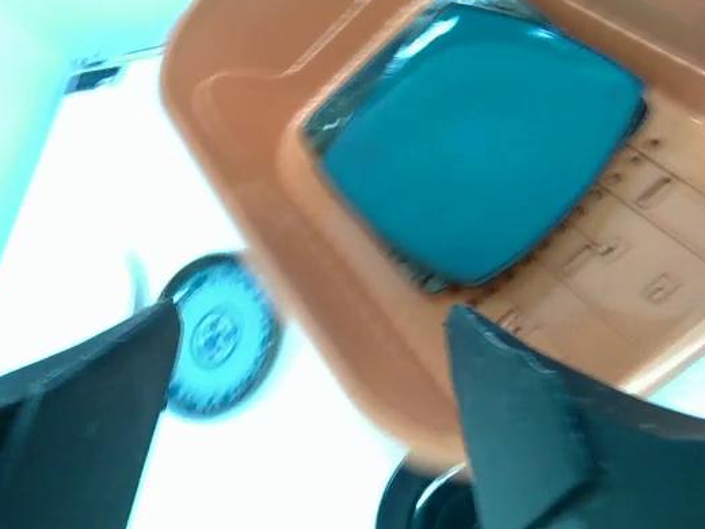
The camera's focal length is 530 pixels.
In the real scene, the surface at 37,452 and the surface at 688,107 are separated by 40 centimeters, point to point.
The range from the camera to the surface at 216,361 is 47 centimeters.
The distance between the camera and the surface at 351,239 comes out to 43 centimeters.
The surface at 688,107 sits 34 centimeters from the camera.
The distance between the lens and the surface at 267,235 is 32 centimeters.
